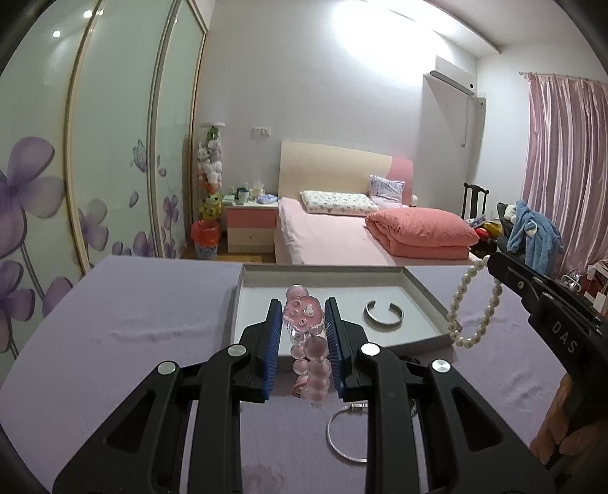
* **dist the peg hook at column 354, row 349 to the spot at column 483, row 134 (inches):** Peg hook not found.
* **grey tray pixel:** column 429, row 300
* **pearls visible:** Yes.
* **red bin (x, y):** column 205, row 238
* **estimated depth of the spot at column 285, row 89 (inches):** 73.9
